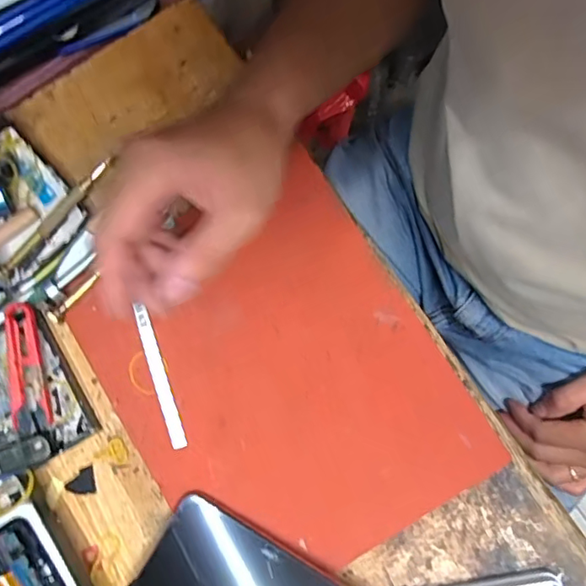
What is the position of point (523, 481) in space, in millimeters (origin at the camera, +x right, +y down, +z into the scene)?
(146, 121, 342)

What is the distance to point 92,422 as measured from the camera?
36.7cm

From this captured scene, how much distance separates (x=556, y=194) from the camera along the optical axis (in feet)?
1.13

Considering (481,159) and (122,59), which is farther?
(122,59)

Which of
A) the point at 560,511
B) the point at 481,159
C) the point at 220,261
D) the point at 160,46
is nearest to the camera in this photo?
the point at 220,261

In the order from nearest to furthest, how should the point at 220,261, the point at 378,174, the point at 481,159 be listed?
the point at 220,261
the point at 481,159
the point at 378,174

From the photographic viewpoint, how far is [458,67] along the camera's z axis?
0.35 metres

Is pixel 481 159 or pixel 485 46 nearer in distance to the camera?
pixel 485 46

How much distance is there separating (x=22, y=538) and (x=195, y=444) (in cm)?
11.2

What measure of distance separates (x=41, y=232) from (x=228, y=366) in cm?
15.8

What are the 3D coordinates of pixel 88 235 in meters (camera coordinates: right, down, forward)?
(-0.138, -0.038, 0.372)

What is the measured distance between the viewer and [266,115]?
0.31 m

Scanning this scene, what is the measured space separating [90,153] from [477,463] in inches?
13.33

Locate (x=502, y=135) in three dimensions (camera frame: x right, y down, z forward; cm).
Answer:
(13.3, -10.0, 34.8)

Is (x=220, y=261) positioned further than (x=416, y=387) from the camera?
No

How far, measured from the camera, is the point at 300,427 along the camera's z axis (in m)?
0.35

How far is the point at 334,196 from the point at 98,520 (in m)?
0.27

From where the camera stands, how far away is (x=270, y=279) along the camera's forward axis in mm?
364

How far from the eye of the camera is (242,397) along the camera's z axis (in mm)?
359

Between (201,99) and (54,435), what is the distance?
10.14 inches

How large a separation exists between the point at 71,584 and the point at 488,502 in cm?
26.0

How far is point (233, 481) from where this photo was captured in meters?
0.35

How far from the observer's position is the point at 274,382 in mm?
359
